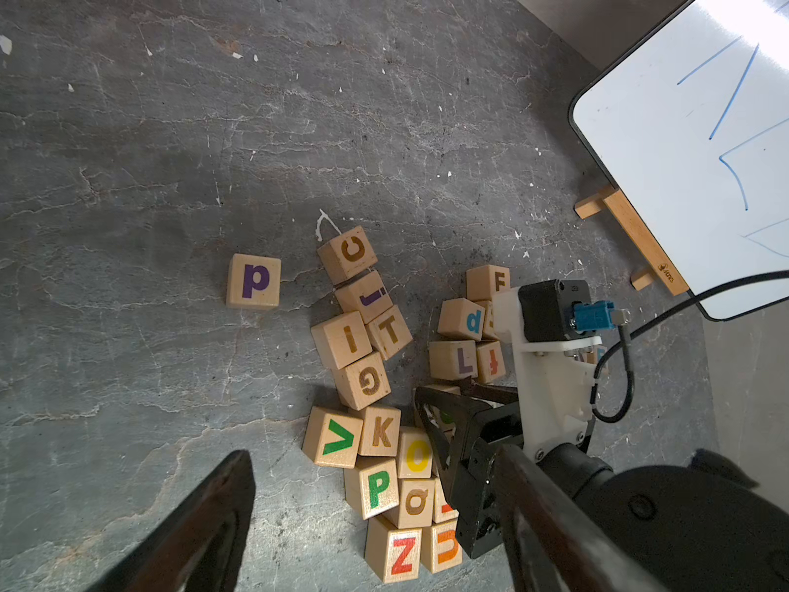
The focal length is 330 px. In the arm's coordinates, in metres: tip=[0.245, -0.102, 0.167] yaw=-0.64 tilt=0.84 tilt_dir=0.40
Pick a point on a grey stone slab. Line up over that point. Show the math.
Grey stone slab: pixel (116, 155)
Going straight down, the gripper lands at: (262, 409)
Gap right in the image: about -0.100 m
Gap up in the image: about 0.148 m
Image right, in the arm's axes = (cos(yaw), sin(yaw)) = (cos(-0.64), sin(-0.64)) = (0.802, -0.597)
Image up, in the arm's axes = (-sin(yaw), cos(yaw)) = (0.597, 0.802)
Move = gap right * image right + gap up * image up = -0.100 * (0.802, -0.597) + 0.148 * (0.597, 0.802) = (0.008, 0.178) m
Target = tip + move = (0.245, -0.102) + (0.008, 0.178) = (0.253, 0.076) m
Distance to move = sqrt(0.008^2 + 0.178^2) = 0.178 m
Lined up to begin with (within 0.02 m)? 0.178 >= 0.02, so no
